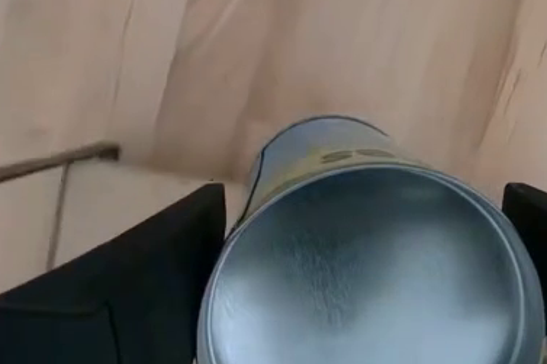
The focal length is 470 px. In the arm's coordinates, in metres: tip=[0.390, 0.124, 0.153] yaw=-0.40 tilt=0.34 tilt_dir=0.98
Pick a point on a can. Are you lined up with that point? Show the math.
Can: at (373, 284)
Where the gripper would land: (371, 200)
Offset right in the picture ≈ -0.001 m
Offset up in the picture ≈ -0.017 m
Picture right, in the arm's axes = (cos(yaw), sin(yaw)) = (cos(-0.40), sin(-0.40)) = (0.921, -0.389)
Picture up, in the arm's axes = (-sin(yaw), cos(yaw)) = (0.389, 0.921)
Move = offset right × picture right + offset up × picture up = -0.001 × (0.921, -0.389) + (-0.017) × (0.389, 0.921) = (-0.008, -0.015) m
Target = tip + move = (0.390, 0.124) + (-0.008, -0.015) = (0.382, 0.109) m
Length of the move = √((-0.008)² + (-0.015)²) = 0.017 m
Lined up (within 0.02 m)? 0.017 < 0.02, so yes
